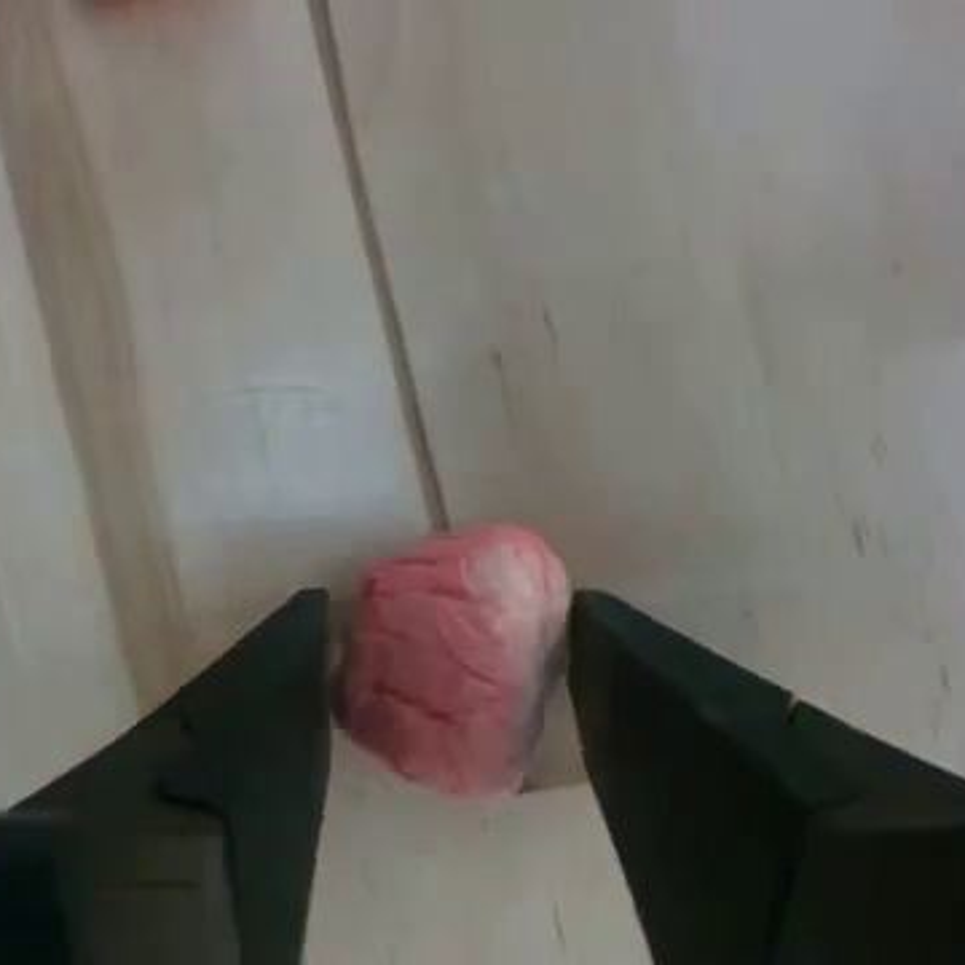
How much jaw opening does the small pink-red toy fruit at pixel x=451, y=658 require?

0.025 m.

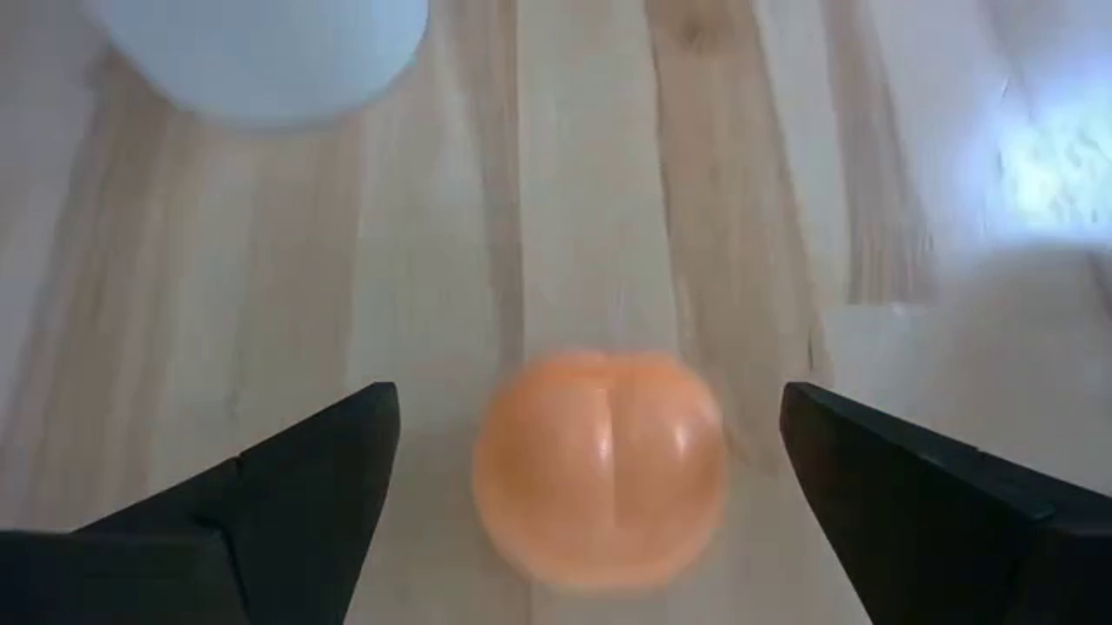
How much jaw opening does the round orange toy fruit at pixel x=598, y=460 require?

0.050 m.

